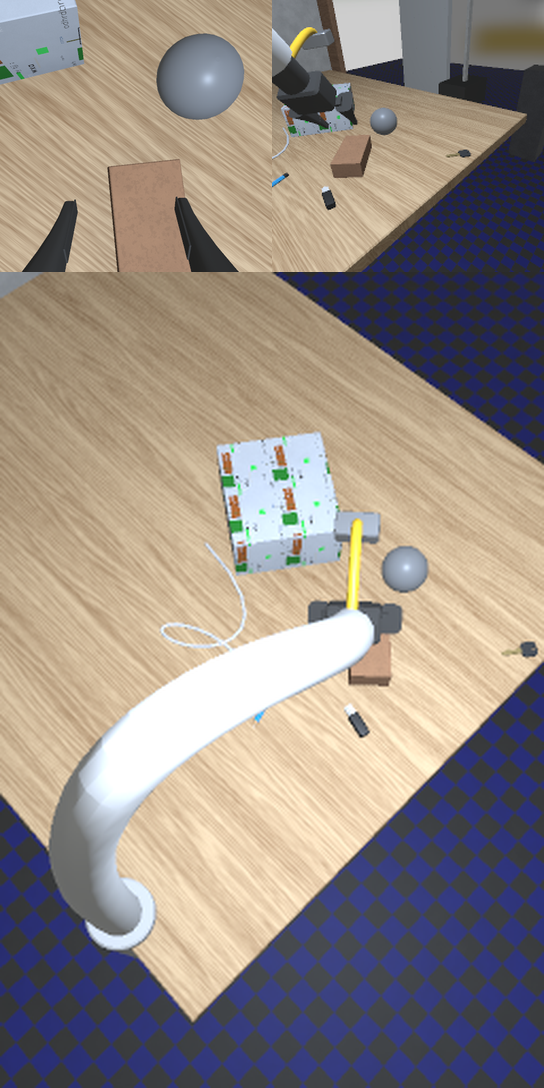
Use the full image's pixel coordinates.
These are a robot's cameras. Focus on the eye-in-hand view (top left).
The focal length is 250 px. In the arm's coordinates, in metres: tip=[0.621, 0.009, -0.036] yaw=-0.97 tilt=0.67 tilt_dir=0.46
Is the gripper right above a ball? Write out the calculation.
Ball: at (200, 76)
Where the gripper would land, going straight down: (120, 198)
Error right in the picture: about 0.059 m
Error up in the picture: about 0.087 m
Picture right, in the arm's axes = (cos(yaw), sin(yaw)) = (cos(-0.97), sin(-0.97)) = (0.565, -0.825)
Picture up, in the arm's axes = (-sin(yaw), cos(yaw)) = (0.825, 0.565)
Move = error right * picture right + error up * picture up = 0.059 * (0.565, -0.825) + 0.087 * (0.825, 0.565) = (0.105, 0.000) m
Target = tip + move = (0.621, 0.009) + (0.105, 0.000) = (0.726, 0.009) m
Length of the move = sqrt(0.105^2 + 0.000^2) = 0.105 m
Lined up (within 0.02 m)? 0.105 >= 0.02, so no
